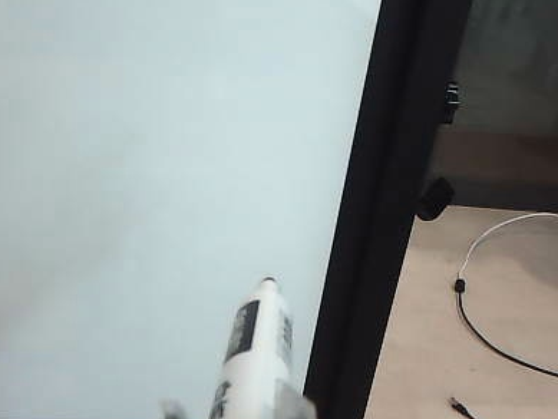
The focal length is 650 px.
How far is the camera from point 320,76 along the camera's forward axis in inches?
11.95

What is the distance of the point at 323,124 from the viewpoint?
31.5 centimetres

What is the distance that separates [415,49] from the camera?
287mm

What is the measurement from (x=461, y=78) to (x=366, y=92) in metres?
1.787

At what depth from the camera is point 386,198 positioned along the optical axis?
0.323m

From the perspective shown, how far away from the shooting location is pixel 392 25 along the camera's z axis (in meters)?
0.290

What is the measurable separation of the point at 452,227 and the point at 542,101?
0.491m

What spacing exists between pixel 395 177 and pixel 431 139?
0.025 meters

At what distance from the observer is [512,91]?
2.017 m

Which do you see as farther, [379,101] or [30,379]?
[30,379]

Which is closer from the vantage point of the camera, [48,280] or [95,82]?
[95,82]

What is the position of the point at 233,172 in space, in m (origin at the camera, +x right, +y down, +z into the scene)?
(-0.023, -0.018, 0.325)

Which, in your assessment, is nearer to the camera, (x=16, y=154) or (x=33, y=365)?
(x=16, y=154)

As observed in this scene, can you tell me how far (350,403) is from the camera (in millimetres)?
391

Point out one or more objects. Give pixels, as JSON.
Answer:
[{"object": "slim white pen", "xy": [251, 373]}]

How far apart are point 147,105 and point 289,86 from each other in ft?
0.220

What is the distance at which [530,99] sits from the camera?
2.037m

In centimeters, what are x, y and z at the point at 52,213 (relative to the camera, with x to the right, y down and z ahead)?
(-11.3, 0.2, 32.8)
